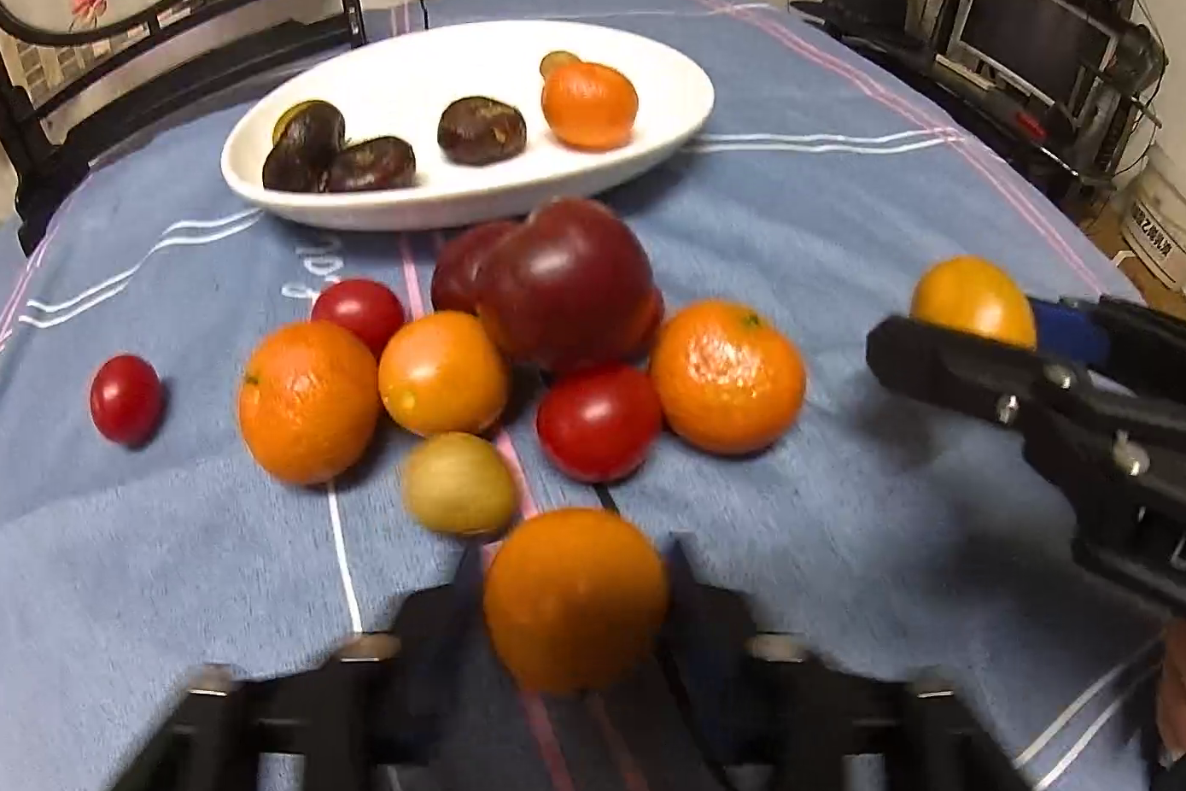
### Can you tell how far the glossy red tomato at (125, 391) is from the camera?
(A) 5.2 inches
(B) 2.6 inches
A

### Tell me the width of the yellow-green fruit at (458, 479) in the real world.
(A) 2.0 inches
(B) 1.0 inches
B

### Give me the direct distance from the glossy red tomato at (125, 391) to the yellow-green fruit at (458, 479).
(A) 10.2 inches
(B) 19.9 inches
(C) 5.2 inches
C

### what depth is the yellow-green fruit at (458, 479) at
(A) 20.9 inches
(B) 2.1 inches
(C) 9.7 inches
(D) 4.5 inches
D

